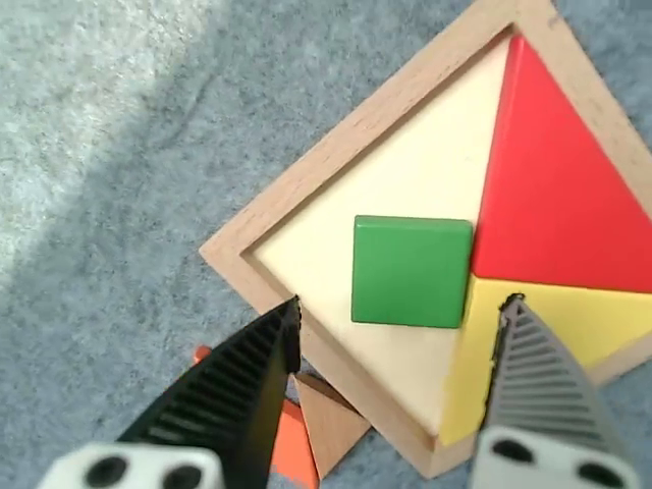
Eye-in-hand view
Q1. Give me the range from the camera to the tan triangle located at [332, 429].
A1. Approximately 16.9 cm.

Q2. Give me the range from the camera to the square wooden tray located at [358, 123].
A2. Approximately 13.0 cm.

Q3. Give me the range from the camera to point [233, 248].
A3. Approximately 14.7 cm.

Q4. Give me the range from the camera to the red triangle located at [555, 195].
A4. Approximately 13.2 cm.

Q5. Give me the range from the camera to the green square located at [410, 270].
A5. Approximately 14.3 cm.

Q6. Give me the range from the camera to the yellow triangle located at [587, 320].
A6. Approximately 14.5 cm.

